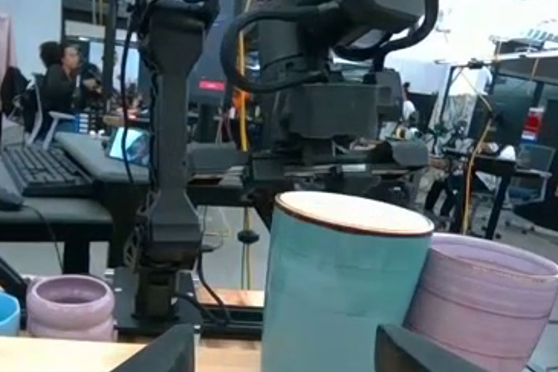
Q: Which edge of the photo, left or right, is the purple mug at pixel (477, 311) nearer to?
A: Right
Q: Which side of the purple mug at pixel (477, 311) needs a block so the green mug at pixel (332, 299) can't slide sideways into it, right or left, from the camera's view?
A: Left
